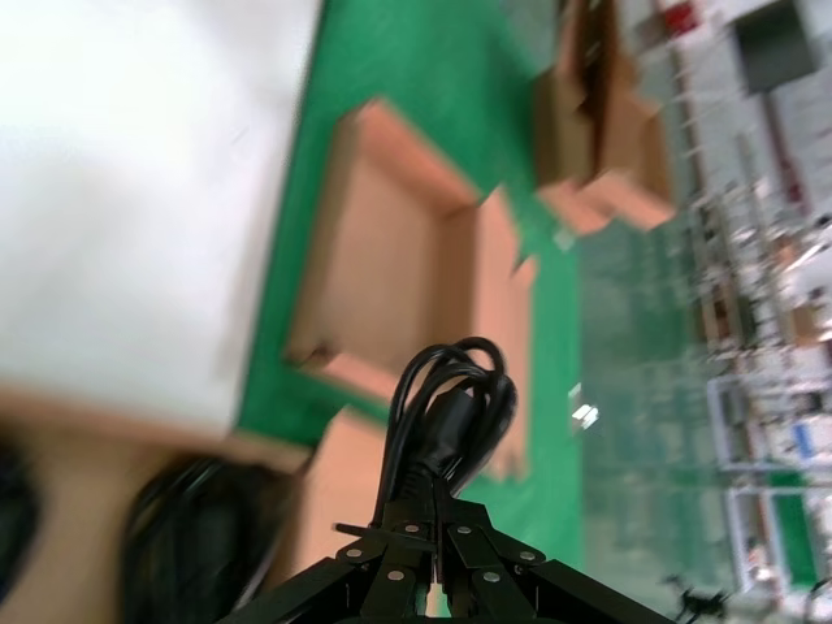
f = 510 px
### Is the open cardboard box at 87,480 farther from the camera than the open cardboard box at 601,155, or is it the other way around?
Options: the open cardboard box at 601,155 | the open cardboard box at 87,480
the open cardboard box at 601,155

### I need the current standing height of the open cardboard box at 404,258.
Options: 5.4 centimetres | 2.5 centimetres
5.4 centimetres

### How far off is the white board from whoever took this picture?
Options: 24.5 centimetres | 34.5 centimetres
34.5 centimetres

